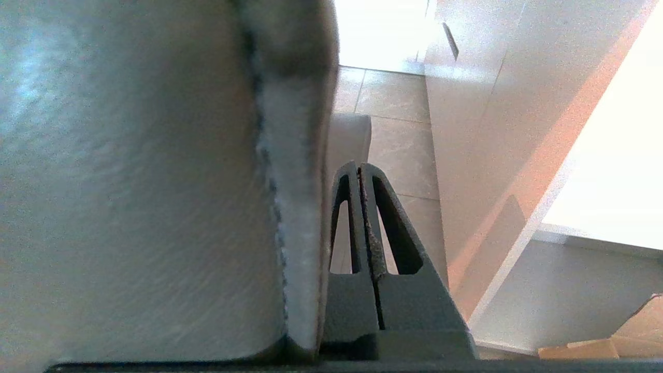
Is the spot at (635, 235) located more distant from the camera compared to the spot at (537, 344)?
No
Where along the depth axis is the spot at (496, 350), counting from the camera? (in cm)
63.5
